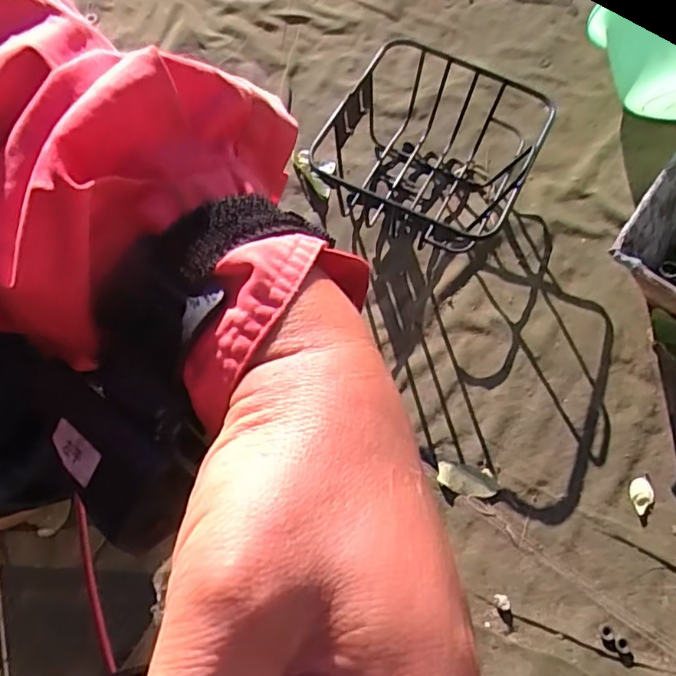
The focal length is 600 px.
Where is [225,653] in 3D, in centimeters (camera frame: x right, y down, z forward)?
(-2.3, 6.3, 12.0)

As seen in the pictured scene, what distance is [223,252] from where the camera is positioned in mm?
169

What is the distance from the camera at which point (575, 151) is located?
0.798 m

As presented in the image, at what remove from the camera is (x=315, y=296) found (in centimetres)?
17.2

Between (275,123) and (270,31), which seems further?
(270,31)

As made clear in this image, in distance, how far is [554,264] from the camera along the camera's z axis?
73.3cm

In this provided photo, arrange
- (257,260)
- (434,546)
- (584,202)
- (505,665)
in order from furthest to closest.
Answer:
(584,202)
(505,665)
(257,260)
(434,546)

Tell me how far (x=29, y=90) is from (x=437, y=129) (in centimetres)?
67.2

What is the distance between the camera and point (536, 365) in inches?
27.57

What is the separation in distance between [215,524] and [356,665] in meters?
0.042

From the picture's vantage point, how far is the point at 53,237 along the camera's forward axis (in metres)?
0.165

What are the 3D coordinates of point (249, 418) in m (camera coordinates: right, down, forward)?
(-0.022, 0.020, 0.151)

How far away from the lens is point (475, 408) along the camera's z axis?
68.8 centimetres

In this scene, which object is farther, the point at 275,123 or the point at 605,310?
the point at 605,310

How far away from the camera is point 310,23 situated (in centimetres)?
81.6

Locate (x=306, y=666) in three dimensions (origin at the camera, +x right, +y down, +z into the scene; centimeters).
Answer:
(-0.7, 7.1, 12.9)

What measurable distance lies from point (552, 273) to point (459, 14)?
0.406m

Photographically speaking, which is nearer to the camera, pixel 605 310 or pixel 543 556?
pixel 543 556

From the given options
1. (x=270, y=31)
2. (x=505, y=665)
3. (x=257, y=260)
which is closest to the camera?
(x=257, y=260)

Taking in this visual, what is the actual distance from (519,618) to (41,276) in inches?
23.68

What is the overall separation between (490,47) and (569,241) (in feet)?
0.992

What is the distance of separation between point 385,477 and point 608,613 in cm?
59.4

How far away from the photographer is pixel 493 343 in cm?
71.3
